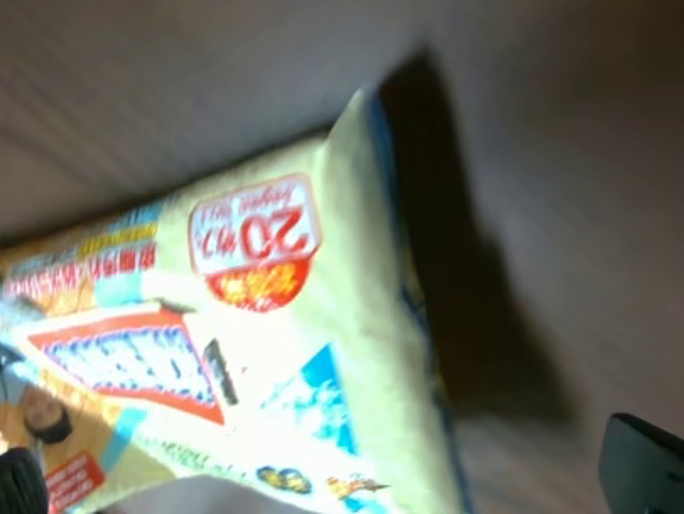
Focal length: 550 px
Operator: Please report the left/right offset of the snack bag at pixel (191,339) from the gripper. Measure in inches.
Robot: Around 1.4 in to the left.
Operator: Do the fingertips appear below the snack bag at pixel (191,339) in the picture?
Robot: Yes.
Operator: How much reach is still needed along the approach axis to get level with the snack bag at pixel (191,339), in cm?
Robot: Around 7.6 cm to go.
